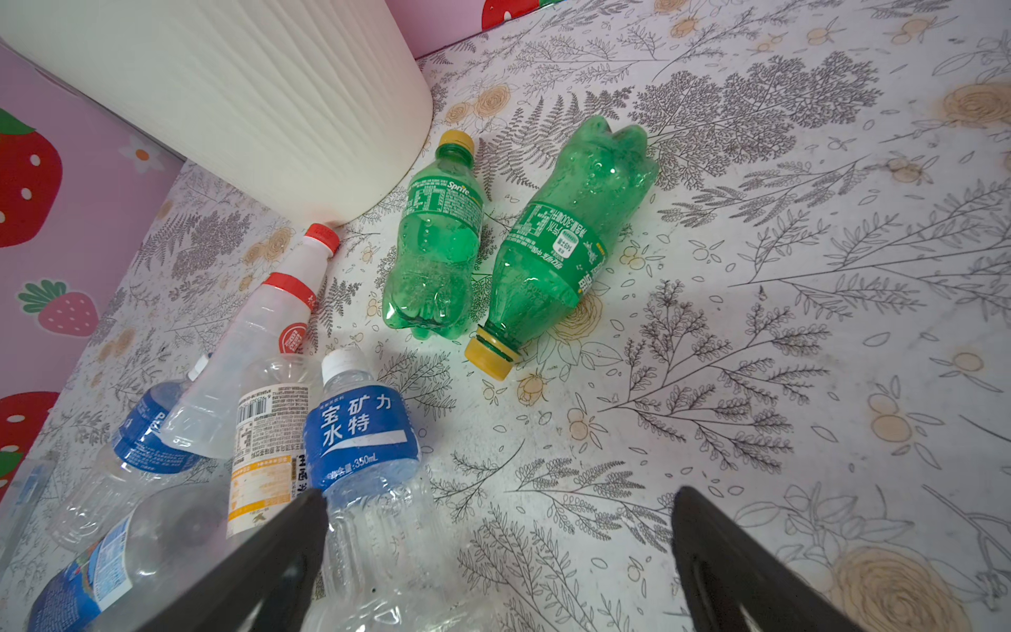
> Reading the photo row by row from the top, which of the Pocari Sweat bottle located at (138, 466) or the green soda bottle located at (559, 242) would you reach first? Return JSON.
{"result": "the green soda bottle"}
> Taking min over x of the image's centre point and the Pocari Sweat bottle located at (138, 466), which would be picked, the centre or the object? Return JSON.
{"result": "the object"}
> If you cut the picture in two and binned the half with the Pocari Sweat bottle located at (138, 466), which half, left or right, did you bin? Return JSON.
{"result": "left"}
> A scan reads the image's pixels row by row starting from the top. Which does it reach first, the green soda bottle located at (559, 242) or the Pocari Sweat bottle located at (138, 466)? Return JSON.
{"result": "the green soda bottle"}
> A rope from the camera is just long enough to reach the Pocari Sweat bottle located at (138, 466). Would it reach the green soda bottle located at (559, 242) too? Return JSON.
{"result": "yes"}
